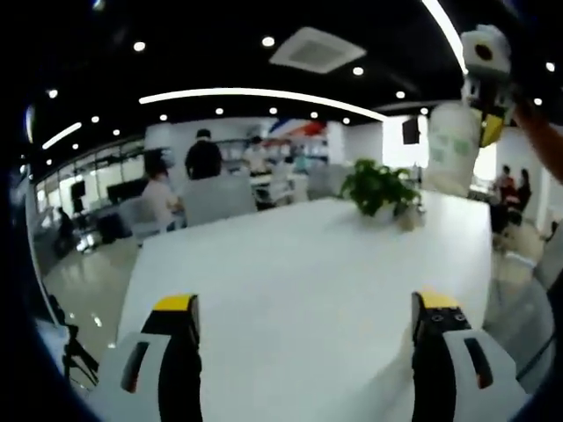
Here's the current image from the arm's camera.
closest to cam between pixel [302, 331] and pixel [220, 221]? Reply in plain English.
The nearer to the camera, of pixel [302, 331] and pixel [220, 221], is pixel [302, 331].
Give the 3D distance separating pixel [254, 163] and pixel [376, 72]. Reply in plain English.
The distance separating pixel [254, 163] and pixel [376, 72] is roughly 351.9 cm.
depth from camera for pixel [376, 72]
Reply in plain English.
Pixel [376, 72] sits 267.8 cm from the camera.
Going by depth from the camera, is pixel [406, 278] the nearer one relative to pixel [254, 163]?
Yep.
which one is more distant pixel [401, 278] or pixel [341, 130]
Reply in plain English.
Seen from the camera, of pixel [401, 278] and pixel [341, 130] the further one is pixel [341, 130].
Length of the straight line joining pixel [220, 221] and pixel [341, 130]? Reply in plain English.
The estimated distance from pixel [341, 130] to pixel [220, 221] is 656.8 cm.
